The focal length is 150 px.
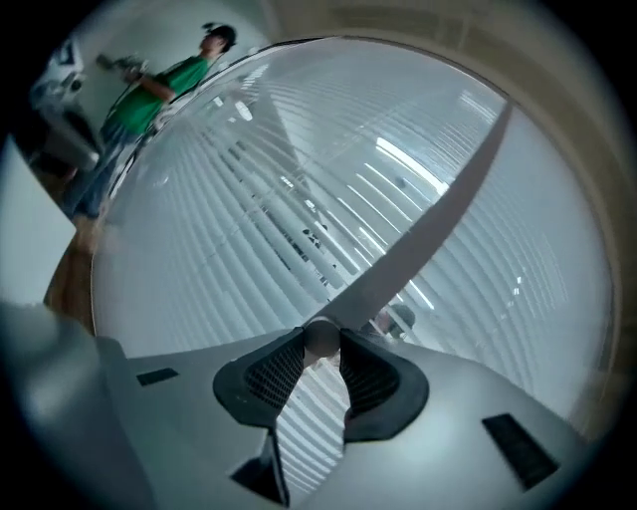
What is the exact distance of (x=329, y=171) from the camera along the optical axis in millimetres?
175

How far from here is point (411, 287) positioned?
4.90 inches

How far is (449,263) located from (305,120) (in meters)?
0.31

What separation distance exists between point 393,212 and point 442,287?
0.293 ft

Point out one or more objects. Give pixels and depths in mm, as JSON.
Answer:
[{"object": "small pale round knob", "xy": [321, 333], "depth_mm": 108}]

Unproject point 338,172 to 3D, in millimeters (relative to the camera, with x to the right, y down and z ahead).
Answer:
(24, -99, 171)

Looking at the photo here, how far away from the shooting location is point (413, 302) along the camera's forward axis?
122 mm

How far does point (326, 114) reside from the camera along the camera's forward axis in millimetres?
212

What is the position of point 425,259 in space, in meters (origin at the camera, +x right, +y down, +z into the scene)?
(0.096, 0.006, 0.120)

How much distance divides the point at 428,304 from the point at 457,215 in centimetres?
9.6

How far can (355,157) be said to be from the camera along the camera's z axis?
6.87 inches

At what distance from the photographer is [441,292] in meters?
0.12

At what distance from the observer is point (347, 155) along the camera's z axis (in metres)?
0.18

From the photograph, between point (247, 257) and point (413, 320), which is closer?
point (413, 320)

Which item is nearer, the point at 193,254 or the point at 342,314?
the point at 342,314

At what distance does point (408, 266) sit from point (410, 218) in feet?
0.17

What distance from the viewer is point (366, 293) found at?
12.4cm
